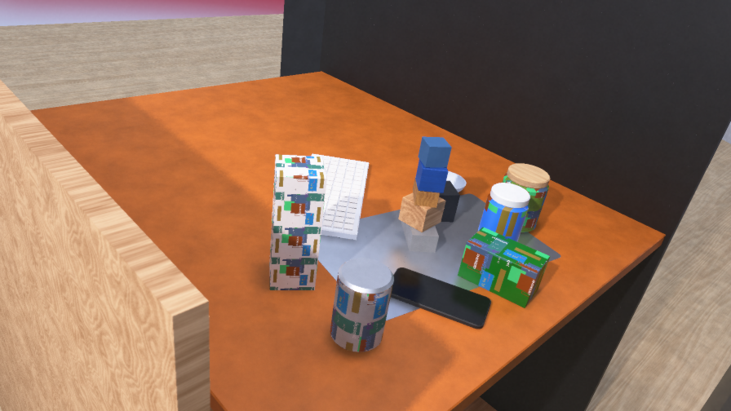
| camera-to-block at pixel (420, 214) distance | 94.4 centimeters. |
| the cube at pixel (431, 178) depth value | 91.7 centimeters. |
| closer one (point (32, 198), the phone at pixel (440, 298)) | Point (32, 198). |
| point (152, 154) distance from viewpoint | 114.6 centimeters. |
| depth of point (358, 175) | 115.1 centimeters. |
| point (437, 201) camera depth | 93.5 centimeters. |
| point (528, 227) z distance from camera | 106.0 centimeters. |
